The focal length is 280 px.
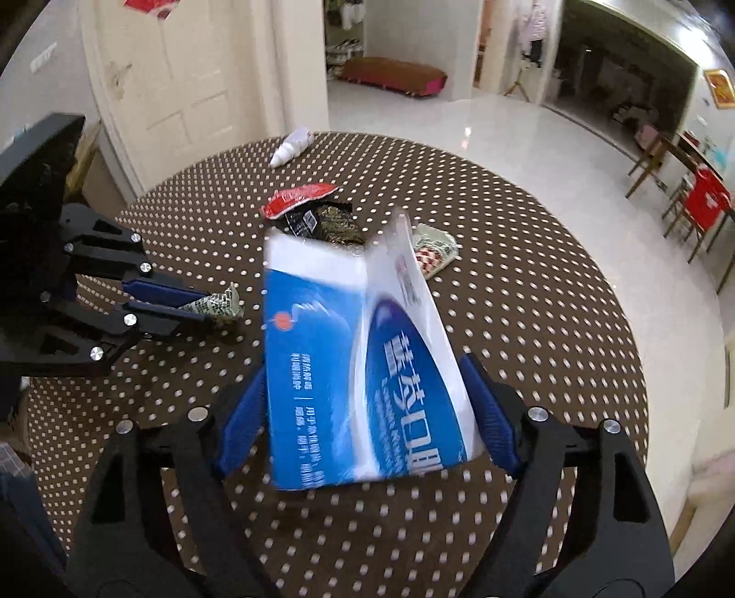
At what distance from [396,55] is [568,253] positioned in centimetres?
374.1

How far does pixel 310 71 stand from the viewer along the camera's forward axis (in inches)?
54.31

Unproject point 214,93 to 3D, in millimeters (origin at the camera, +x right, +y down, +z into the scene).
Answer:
(-1007, -1254, 1337)

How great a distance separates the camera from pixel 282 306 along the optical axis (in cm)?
11.2

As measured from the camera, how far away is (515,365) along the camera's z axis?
0.135 m

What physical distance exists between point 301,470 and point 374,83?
145.91 inches

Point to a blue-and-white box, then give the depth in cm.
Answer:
(363, 368), 10.7 cm

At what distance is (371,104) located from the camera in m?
2.441

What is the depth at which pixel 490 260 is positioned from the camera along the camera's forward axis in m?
0.180

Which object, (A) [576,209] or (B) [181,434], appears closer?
(B) [181,434]

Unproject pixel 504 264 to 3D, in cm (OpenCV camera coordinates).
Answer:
(9.3, -1.4, 17.8)

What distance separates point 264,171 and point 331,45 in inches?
162.88

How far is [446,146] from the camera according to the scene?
1.842 meters

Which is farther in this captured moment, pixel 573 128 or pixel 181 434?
pixel 573 128

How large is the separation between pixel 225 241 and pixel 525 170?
83.80 inches

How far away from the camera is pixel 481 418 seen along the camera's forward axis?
80 mm

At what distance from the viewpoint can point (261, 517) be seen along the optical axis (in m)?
0.088

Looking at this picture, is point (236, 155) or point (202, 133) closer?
point (236, 155)
